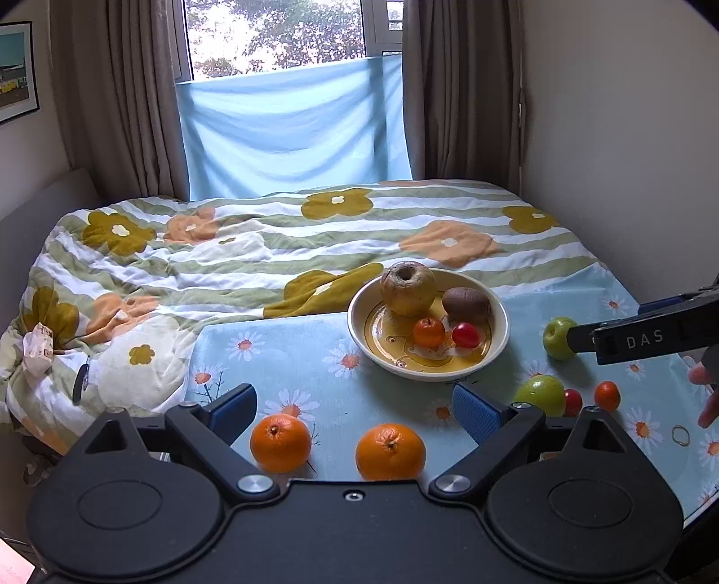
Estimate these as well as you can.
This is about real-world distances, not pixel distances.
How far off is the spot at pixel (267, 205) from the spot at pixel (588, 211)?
1.215 m
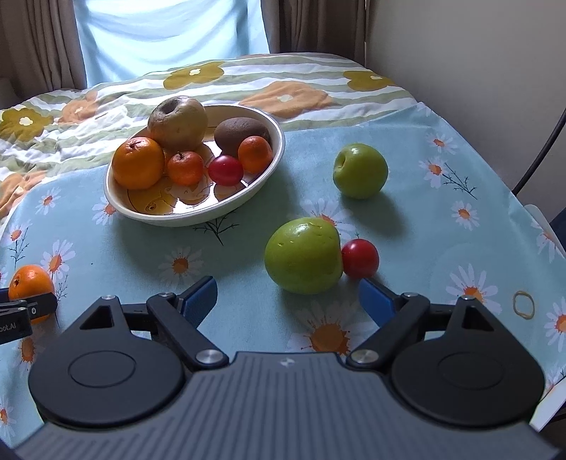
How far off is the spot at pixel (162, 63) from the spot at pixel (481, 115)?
1.572 m
